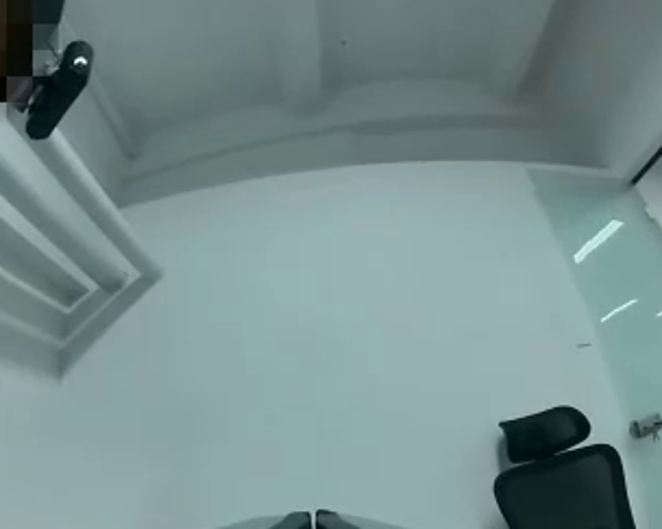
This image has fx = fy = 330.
From where the picture was taken, point (51, 264) is about 1.18 m away.
The photo places point (554, 140) at a depth of 2.31 m.
Seen from the camera, point (173, 199) lies at a depth of 1.64 m.
Point (260, 347) is at a depth of 1.21 m.
From where the picture was taken, point (251, 310) is about 1.30 m away.
Relative to the camera, point (347, 364) sits at a depth of 1.18 m.
Point (92, 464) lies at roughly 0.94 m from the camera.
